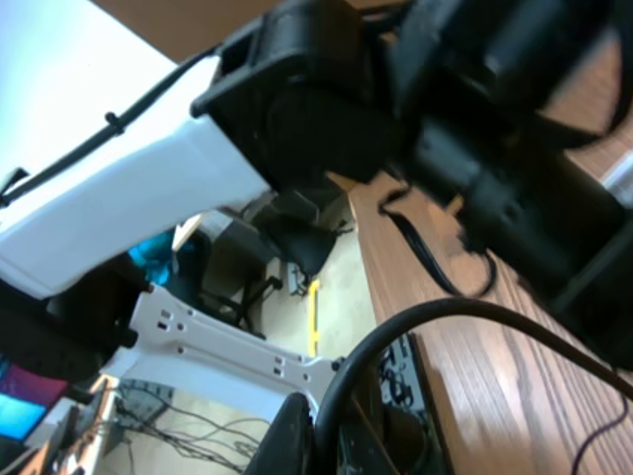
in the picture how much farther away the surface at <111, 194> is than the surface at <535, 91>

4.5 centimetres farther.

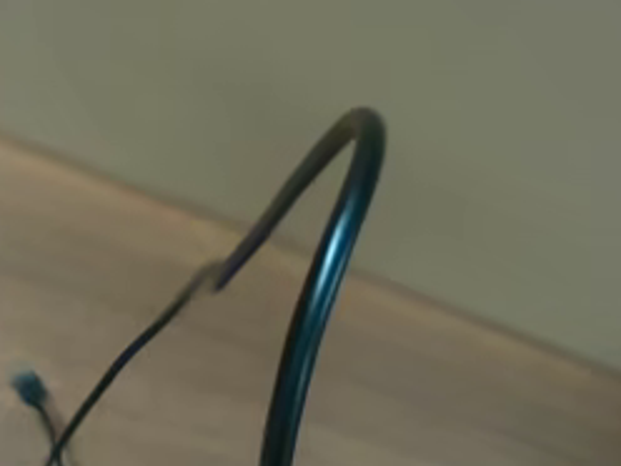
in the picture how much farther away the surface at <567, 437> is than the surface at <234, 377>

12.7 centimetres farther.

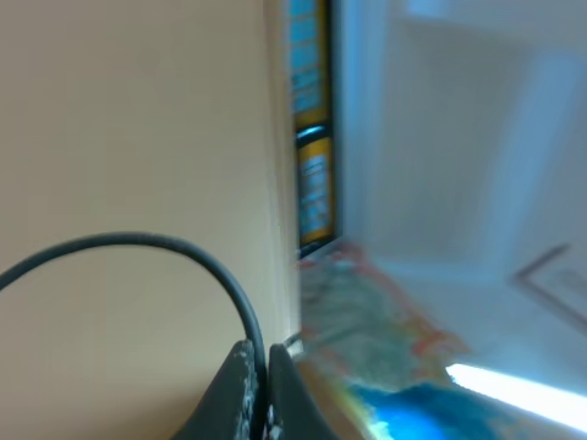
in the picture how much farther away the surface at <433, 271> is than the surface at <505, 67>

79.8 centimetres farther.

